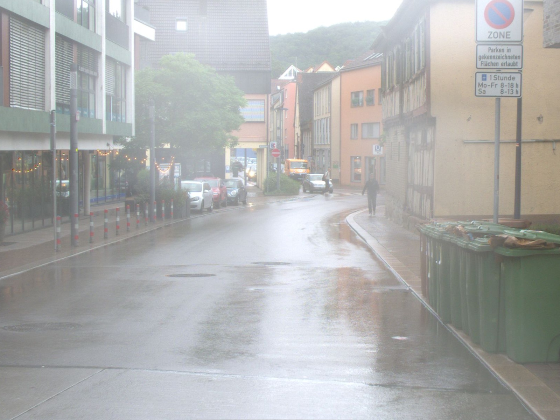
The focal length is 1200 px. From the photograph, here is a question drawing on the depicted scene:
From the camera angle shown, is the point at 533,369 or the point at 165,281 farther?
the point at 165,281

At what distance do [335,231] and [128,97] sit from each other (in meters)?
31.6

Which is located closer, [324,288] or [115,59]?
[324,288]

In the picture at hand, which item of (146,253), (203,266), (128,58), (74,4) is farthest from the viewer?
(128,58)

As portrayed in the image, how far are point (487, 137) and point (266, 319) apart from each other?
56.1ft

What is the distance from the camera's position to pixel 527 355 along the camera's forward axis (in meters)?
10.4

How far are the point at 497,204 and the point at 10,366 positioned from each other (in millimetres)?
21366

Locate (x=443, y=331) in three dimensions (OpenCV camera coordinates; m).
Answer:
(2.04, 1.51, 15.01)

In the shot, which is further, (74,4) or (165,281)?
(74,4)

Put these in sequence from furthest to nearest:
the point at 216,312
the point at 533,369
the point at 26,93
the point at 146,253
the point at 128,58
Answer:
the point at 128,58
the point at 146,253
the point at 26,93
the point at 216,312
the point at 533,369

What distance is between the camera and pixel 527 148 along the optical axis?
30024 millimetres

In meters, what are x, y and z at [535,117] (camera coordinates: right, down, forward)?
(6.39, -2.29, 30.04)

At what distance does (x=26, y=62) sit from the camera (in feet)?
98.3

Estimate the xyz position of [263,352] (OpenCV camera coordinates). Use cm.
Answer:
(-16, 133, 1130)

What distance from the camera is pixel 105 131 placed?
1579 inches

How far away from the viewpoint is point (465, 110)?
30.0 m

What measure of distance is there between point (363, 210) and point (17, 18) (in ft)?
53.6

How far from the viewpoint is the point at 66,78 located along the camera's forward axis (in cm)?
3372

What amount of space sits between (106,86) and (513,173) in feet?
54.6

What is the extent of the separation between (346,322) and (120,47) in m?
29.6

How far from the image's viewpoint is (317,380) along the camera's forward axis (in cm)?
964

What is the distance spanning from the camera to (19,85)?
29.3 metres

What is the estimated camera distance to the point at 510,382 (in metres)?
9.80
